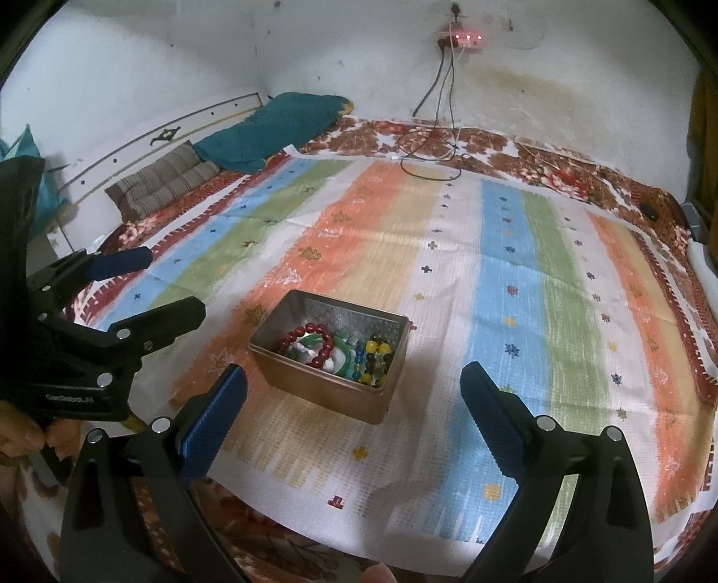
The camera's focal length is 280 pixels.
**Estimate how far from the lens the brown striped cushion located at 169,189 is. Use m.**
about 0.700 m

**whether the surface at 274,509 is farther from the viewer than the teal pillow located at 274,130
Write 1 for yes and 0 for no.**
0

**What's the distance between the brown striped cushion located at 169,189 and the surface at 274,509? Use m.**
about 0.919 m

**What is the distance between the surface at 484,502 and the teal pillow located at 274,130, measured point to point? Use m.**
about 1.126 m

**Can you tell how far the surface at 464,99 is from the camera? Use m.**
about 0.831 m

